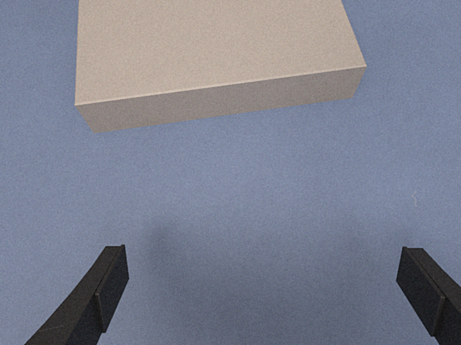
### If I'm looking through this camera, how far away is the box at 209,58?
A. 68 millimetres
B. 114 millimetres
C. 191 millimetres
C

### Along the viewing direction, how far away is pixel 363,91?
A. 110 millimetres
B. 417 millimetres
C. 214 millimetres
C

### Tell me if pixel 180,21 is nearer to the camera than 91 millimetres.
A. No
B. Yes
A

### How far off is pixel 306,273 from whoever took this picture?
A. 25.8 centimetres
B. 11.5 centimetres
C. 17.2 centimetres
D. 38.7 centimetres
C

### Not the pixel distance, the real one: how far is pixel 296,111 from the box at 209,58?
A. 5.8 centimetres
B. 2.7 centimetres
A

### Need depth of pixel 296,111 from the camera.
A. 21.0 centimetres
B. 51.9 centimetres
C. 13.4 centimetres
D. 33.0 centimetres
A

